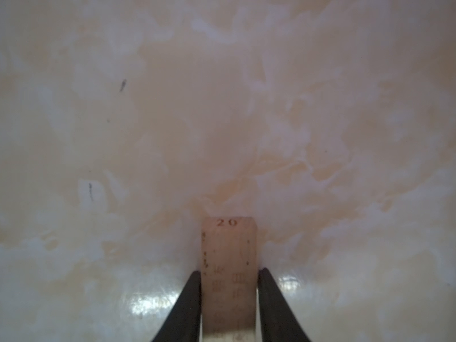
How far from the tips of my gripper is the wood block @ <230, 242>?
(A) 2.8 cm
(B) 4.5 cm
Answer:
(A) 2.8 cm
